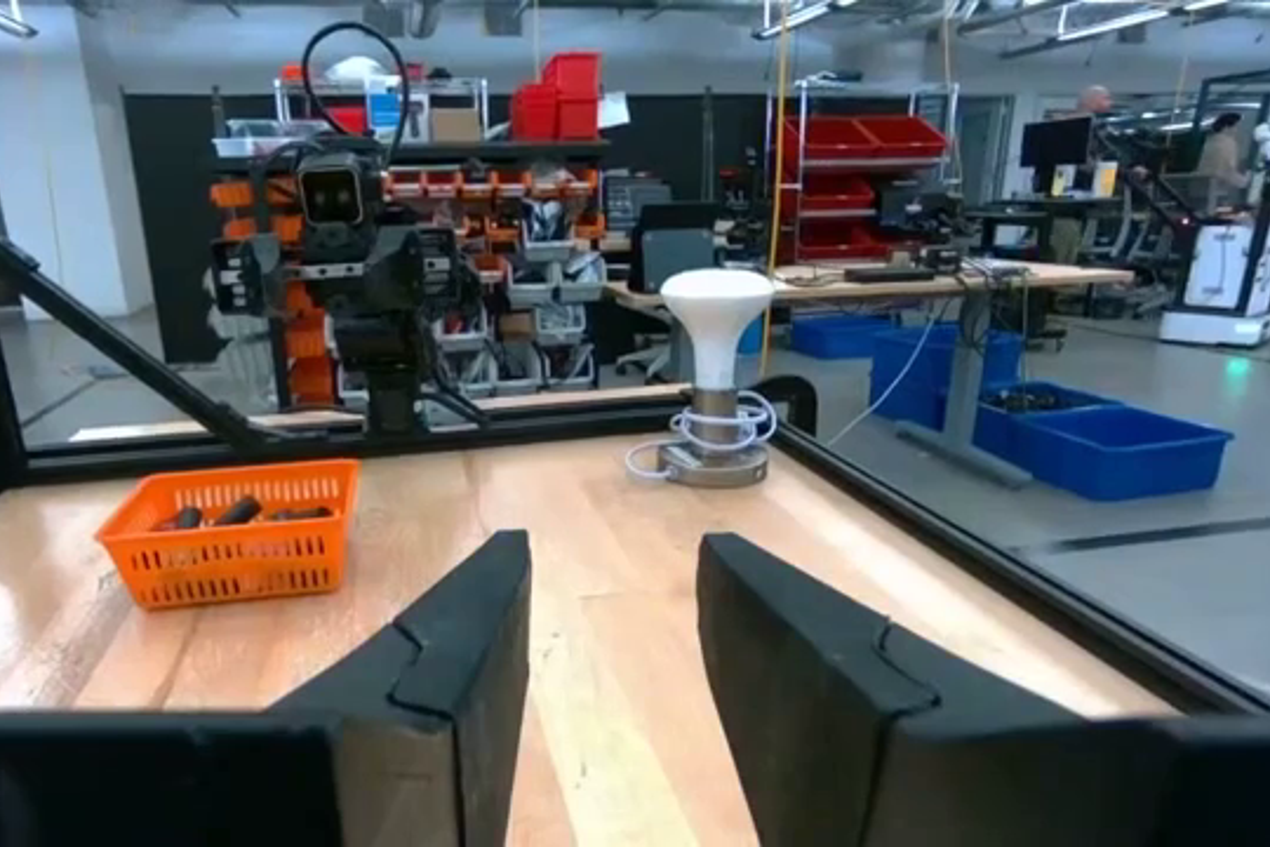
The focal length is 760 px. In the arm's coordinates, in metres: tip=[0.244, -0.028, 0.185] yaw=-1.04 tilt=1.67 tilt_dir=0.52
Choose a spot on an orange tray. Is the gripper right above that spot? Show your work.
Orange tray: at (266, 556)
Where the gripper would land: below the picture
Gap right in the picture ≈ -0.185 m
Gap up in the picture ≈ 0.336 m
Picture right, in the arm's axes = (cos(yaw), sin(yaw)) = (cos(-1.04), sin(-1.04)) = (0.506, -0.862)
Picture up, in the arm's axes = (-sin(yaw), cos(yaw)) = (0.862, 0.506)
Move = gap right × picture right + gap up × picture up = -0.185 × (0.506, -0.862) + 0.336 × (0.862, 0.506) = (0.196, 0.329) m
Goal = tip + move = (0.244, -0.028) + (0.196, 0.329) = (0.440, 0.301) m
Length of the move = √(0.196² + 0.329²) = 0.383 m
Lined up (within 0.02 m)? 0.383 ≥ 0.02, so no
